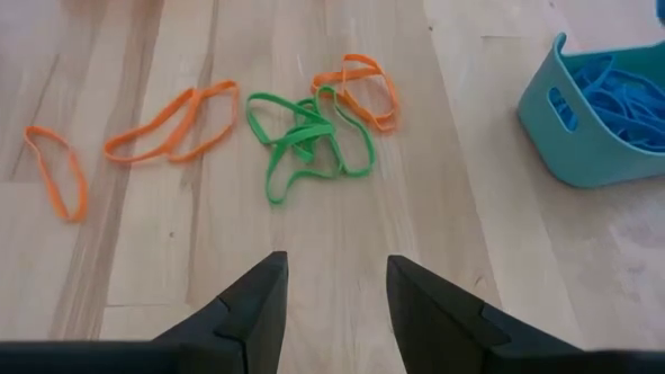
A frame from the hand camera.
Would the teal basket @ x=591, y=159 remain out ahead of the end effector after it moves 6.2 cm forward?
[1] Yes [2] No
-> 1
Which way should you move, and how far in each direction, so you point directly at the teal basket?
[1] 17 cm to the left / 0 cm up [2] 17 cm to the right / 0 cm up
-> 2
